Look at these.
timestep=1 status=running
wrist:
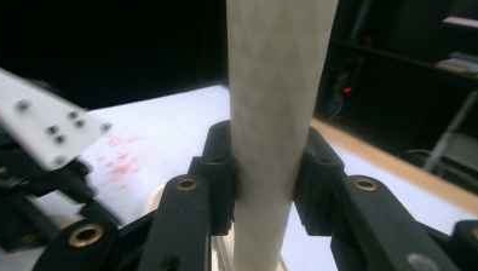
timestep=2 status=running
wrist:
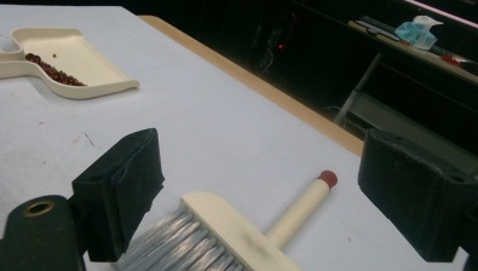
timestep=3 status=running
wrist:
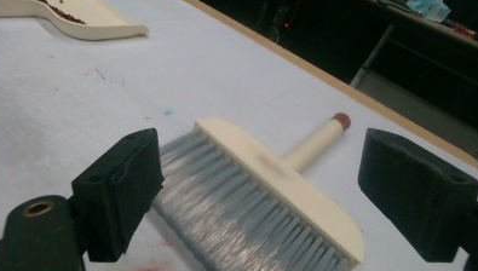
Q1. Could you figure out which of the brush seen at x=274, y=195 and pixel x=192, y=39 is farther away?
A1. pixel x=192, y=39

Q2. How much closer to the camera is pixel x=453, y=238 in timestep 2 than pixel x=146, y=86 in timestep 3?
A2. 8.3 inches

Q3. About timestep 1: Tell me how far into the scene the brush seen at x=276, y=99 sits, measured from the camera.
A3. 2.7 inches

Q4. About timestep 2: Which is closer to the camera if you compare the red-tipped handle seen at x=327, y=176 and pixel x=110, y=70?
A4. the red-tipped handle seen at x=327, y=176

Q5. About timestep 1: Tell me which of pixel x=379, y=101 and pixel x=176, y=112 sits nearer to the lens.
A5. pixel x=176, y=112

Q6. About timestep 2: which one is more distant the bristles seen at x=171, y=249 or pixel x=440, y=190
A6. the bristles seen at x=171, y=249

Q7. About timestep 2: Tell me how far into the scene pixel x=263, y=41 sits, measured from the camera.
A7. 74.6 inches

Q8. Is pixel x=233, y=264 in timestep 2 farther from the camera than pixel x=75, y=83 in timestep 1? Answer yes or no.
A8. no

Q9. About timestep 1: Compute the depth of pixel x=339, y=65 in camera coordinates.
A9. 71.7 inches

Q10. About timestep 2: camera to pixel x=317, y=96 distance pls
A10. 71.5 inches

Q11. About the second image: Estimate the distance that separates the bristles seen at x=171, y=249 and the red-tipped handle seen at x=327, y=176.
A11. 7.6 inches

